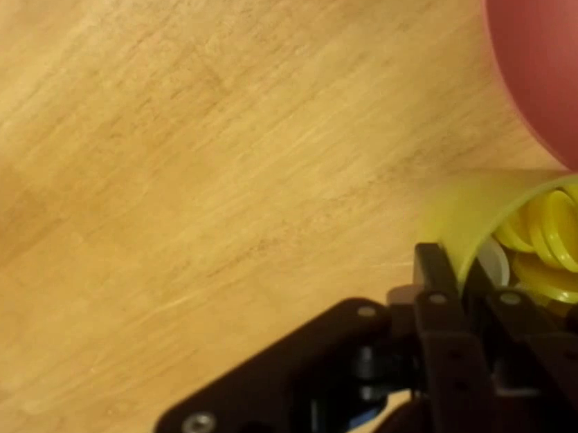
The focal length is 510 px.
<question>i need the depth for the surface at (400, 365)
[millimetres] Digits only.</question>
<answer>121</answer>
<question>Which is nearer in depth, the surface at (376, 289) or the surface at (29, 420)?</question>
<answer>surface at (376, 289)</answer>
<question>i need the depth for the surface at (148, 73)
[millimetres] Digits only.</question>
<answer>285</answer>
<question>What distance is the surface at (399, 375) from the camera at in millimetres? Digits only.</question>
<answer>122</answer>
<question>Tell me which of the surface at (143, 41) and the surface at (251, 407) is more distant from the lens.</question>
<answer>surface at (143, 41)</answer>
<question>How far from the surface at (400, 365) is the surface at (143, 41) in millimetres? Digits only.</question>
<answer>228</answer>
